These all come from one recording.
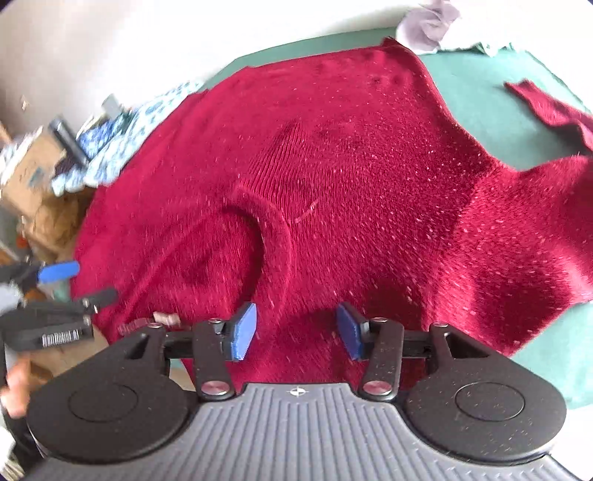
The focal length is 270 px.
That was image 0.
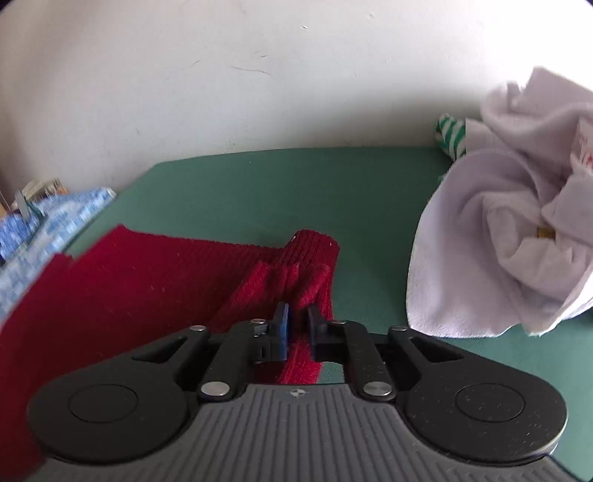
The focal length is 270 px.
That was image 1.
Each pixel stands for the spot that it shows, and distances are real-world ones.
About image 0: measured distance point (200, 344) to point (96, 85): 1.24 m
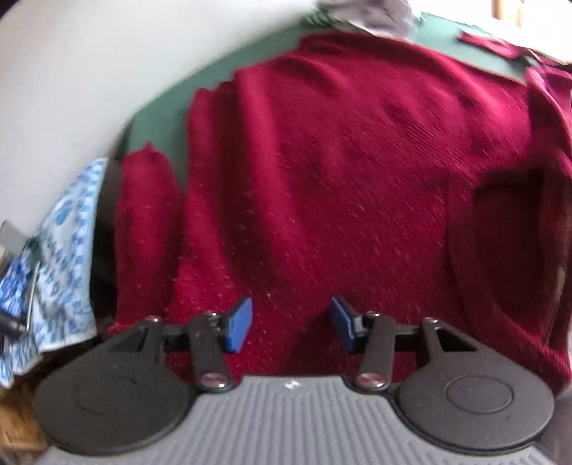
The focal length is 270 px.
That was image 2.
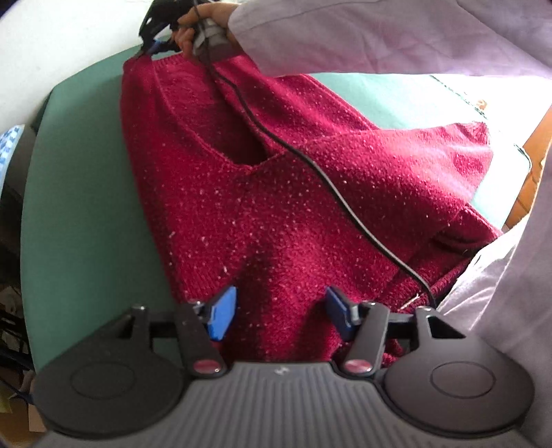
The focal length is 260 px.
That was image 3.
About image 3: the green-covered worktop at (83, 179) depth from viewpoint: 0.24 m
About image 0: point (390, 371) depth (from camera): 0.06 m
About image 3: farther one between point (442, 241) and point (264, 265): point (442, 241)
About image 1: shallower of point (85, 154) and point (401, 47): point (401, 47)
